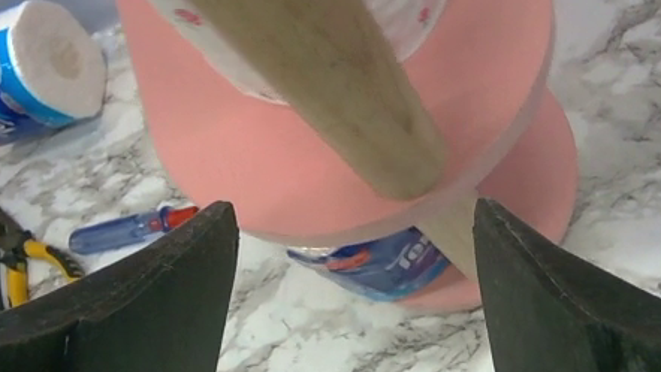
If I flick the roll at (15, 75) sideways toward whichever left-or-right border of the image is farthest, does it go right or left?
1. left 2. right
2
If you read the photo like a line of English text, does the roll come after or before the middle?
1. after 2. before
2
